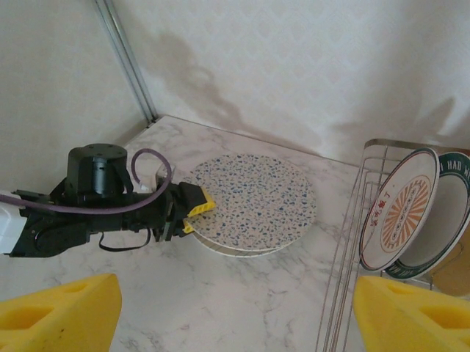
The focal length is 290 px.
Which way must the orange motif @ (400, 209) move, left or right in the image, to line up with the gripper?
Answer:
left
Horizontally in the photo, is the path from the orange motif @ (400, 209) to the white grid-lined plate @ (228, 246) to the right or to the left?
Answer:
left
Does a forward move of 46 cm leave the gripper's fingertips short of the orange motif @ (400, 209)?
Answer:
Nope.
